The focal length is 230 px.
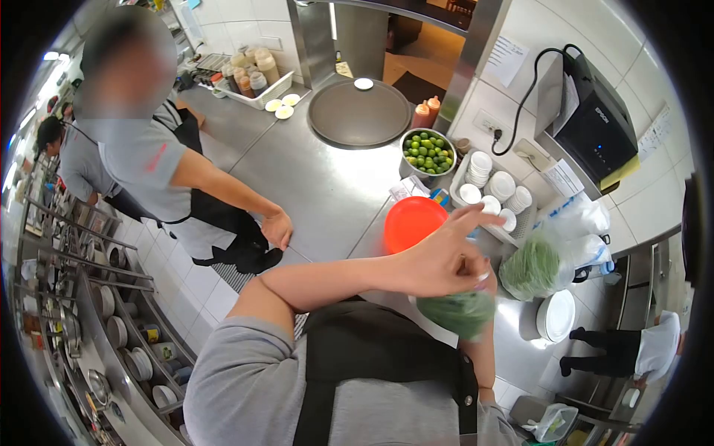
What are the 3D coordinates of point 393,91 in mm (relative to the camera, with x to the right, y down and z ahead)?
(175, -581, 832)

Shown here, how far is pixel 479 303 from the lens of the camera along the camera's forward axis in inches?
10.24

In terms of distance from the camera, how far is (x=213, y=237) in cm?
65.8

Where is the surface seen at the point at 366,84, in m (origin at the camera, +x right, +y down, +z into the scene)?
(0.060, -0.614, 0.831)

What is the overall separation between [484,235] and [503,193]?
0.154 m

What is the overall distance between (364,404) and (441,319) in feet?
0.596

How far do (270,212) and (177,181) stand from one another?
292mm

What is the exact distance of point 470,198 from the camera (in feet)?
2.079

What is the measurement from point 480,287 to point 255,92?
99.3 centimetres

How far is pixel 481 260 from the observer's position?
0.824 feet

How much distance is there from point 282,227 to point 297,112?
1.602 feet

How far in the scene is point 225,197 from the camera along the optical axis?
510 mm

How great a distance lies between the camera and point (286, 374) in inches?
7.37

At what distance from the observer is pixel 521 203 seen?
59.7cm

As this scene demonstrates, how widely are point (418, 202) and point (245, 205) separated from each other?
43.2cm

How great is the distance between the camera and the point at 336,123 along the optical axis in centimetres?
79.5

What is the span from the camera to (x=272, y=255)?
1395 millimetres

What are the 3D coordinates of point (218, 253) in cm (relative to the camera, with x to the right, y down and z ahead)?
(-47.4, 8.5, 71.3)
